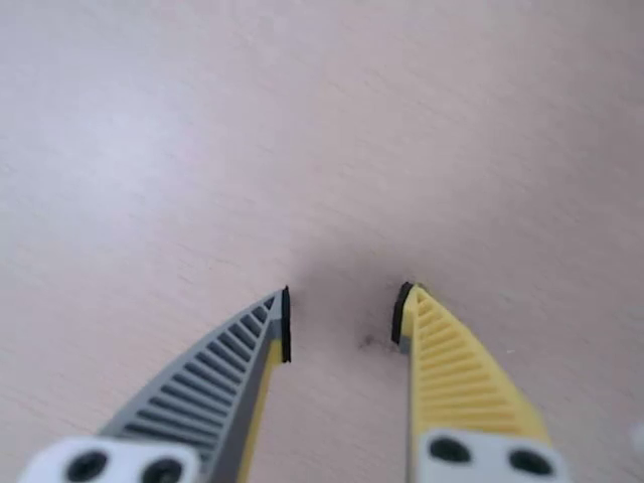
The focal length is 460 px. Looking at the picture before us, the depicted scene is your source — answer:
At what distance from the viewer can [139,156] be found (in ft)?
0.376

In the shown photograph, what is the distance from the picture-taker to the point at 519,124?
107 mm

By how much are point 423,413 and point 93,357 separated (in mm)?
101

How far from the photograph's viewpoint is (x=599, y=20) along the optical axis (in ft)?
0.334

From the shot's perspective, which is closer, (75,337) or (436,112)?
(436,112)

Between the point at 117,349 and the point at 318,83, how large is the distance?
0.095m

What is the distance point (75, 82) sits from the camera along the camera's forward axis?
0.109m

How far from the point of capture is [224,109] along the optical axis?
110 mm

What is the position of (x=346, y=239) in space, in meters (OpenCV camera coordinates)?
(0.009, 0.001, 0.120)

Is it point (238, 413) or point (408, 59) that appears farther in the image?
point (408, 59)

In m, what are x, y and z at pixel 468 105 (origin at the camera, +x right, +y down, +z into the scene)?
(0.036, -0.030, 0.106)

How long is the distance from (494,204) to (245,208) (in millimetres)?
63

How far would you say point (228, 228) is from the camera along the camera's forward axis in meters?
0.120

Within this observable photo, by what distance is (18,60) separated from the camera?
10.8cm

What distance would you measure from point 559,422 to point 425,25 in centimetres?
11.9

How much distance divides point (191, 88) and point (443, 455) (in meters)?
0.092

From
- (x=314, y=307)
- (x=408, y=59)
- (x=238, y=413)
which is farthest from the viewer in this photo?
(x=314, y=307)

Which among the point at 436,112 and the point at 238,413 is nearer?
the point at 238,413

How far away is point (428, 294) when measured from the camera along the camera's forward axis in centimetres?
11.6

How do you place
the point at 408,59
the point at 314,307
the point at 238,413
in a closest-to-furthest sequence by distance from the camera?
1. the point at 238,413
2. the point at 408,59
3. the point at 314,307

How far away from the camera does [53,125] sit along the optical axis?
0.113 metres

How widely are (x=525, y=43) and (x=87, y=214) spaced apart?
114 millimetres

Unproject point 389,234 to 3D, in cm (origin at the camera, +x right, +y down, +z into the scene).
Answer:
(2.0, 0.0, 11.9)
